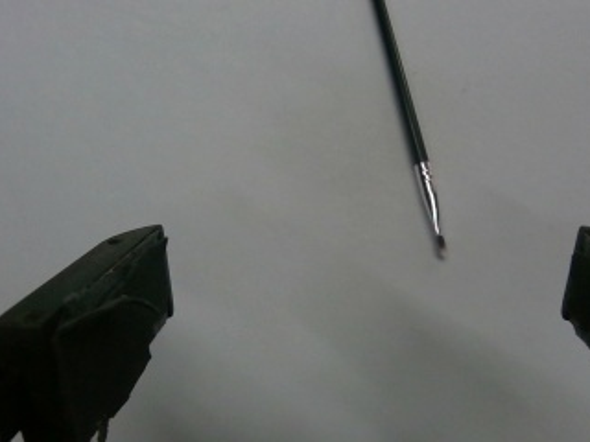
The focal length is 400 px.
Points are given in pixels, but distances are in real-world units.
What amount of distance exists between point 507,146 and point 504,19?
7.2 cm

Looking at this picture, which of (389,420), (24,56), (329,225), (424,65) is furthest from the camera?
(24,56)

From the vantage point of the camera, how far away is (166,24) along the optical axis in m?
0.200

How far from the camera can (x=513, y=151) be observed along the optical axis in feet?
0.518

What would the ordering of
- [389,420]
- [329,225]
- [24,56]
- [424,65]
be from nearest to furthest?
[389,420] → [329,225] → [424,65] → [24,56]

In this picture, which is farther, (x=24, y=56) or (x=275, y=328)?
(x=24, y=56)

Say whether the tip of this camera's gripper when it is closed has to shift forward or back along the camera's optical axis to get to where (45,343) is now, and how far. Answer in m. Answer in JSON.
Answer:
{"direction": "back", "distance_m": 0.052}

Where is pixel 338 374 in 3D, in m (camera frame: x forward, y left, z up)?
(0.134, -0.015, -0.052)

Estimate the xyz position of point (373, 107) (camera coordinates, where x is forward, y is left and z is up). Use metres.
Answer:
(0.172, -0.034, 0.049)

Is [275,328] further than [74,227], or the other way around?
[74,227]

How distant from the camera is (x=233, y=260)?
0.152 metres

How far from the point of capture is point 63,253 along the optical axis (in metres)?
0.160

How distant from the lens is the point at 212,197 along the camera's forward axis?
16.3 cm

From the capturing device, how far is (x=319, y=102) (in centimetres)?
17.5

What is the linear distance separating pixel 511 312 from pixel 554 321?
1.5cm

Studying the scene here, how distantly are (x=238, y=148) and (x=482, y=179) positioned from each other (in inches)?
3.95

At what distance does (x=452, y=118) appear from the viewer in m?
0.166

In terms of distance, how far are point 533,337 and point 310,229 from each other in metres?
0.088

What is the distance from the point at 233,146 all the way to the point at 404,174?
0.236 ft

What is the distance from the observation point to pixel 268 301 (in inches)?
5.72

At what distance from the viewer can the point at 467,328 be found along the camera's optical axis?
5.32 inches

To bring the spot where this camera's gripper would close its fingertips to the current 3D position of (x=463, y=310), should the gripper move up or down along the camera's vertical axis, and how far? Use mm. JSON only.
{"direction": "down", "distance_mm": 25}

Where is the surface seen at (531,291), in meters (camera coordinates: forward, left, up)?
(0.137, -0.085, -0.026)

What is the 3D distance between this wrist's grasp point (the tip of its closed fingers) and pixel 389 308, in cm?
4.1

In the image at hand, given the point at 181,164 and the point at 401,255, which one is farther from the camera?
the point at 181,164

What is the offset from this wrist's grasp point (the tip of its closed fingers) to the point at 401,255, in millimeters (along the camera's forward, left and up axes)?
(36, -22, -6)

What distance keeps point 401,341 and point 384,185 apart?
2.37 inches
